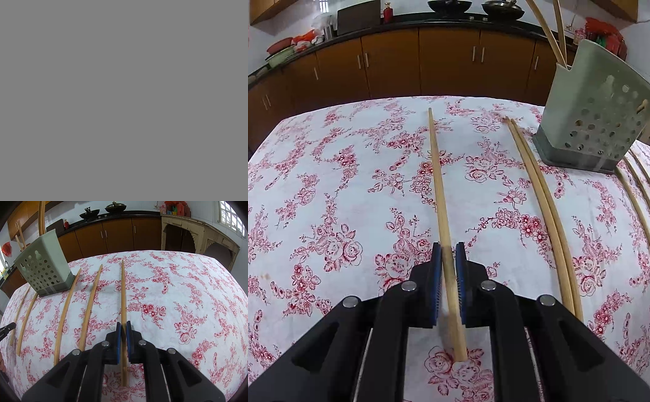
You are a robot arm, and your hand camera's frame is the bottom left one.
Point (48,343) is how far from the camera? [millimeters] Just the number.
118
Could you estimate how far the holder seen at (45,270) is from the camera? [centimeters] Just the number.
14.6
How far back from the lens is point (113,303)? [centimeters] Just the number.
16.1
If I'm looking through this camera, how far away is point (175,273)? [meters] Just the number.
0.200
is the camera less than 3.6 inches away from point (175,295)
nope
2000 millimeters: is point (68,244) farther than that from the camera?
nope
